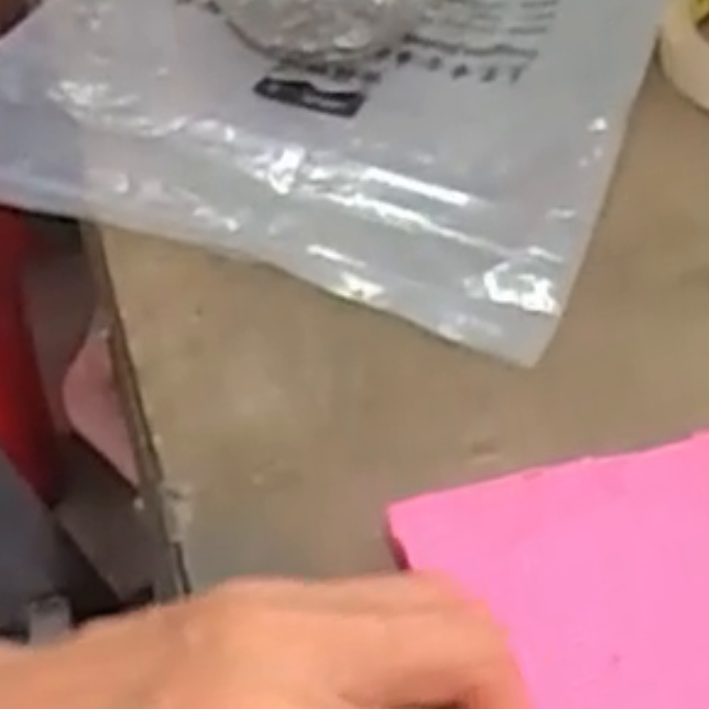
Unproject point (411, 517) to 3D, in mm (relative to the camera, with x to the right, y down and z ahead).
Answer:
(17, 46, 450)

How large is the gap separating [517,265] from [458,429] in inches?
2.85

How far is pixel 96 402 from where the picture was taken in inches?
46.56

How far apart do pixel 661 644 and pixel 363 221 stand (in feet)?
0.648

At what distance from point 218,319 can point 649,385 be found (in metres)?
0.141

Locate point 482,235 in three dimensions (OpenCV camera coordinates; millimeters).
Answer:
(45, -41, 543)

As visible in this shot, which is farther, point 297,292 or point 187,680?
point 297,292

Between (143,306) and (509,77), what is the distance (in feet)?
0.571

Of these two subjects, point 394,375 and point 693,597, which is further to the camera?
point 394,375

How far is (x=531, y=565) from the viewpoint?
0.437 meters

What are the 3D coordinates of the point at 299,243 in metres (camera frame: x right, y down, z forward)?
(-0.019, -0.038, 0.541)

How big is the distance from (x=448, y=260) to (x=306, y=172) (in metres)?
0.064

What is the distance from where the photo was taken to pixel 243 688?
1.046 ft

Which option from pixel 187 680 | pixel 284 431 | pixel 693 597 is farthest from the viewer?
pixel 284 431

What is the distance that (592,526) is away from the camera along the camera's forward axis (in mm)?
447

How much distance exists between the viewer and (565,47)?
59.8cm

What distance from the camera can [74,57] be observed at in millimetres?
608

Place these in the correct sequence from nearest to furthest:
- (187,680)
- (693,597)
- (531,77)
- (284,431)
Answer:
(187,680) < (693,597) < (284,431) < (531,77)

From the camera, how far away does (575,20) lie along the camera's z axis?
60.7 cm

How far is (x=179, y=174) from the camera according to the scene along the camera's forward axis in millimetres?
566

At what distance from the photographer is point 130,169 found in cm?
56.7

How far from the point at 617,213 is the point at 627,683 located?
0.198 meters
